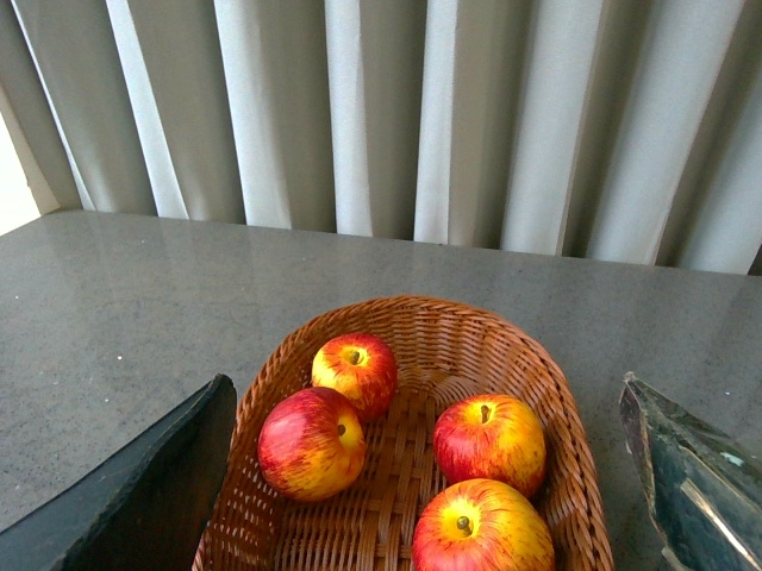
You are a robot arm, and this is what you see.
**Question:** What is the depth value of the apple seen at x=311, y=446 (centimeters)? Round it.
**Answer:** approx. 29 cm

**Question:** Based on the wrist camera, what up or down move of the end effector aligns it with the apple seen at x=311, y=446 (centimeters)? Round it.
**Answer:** down by 16 cm

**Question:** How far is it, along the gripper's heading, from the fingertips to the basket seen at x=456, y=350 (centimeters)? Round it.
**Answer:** approx. 28 cm

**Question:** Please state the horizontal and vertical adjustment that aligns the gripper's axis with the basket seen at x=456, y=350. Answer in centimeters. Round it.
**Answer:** right by 6 cm, down by 20 cm

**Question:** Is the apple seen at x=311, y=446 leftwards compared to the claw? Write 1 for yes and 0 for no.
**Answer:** 1

